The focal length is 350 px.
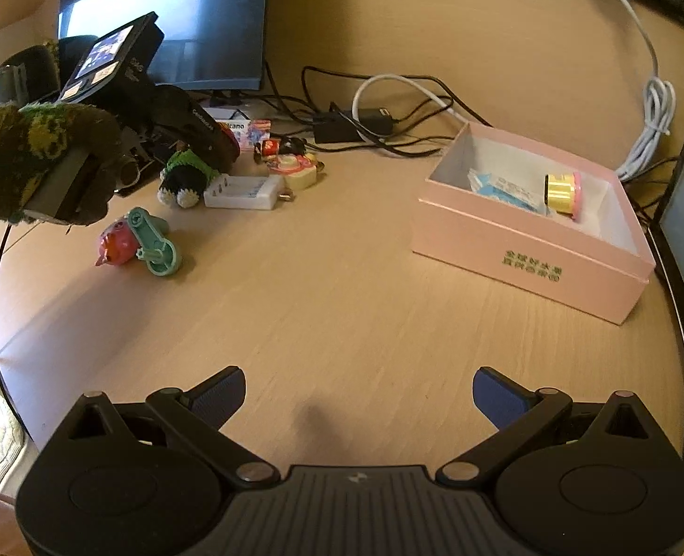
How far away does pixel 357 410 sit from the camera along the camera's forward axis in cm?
19.2

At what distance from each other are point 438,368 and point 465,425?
4.3cm

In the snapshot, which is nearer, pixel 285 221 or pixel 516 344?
pixel 516 344

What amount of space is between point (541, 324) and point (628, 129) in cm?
32.9

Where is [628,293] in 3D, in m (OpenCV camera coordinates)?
(0.224, 0.010, 0.206)

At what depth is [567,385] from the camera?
0.195 metres

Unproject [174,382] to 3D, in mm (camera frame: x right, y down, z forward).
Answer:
(-111, 67, 203)

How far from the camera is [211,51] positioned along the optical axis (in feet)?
1.312

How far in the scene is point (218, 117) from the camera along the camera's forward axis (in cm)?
55.9

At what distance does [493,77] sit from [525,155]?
0.126 m

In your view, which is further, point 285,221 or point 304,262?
point 285,221

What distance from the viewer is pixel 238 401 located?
0.117 m

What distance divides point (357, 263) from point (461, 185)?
15.0cm

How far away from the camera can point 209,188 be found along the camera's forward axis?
351 millimetres

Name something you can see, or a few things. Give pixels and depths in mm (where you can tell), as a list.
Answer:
- blue packet (502,189): 286 mm
- doll (186,175): 334 mm
- teal-and-pink toy (138,241): 283 mm
- gold-and-pink roll (561,192): 322 mm
- green knitted glove (25,157)
- pink box (530,260): 238 mm

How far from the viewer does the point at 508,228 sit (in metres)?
0.234

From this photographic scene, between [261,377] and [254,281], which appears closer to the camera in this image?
[261,377]

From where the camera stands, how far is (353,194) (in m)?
0.368
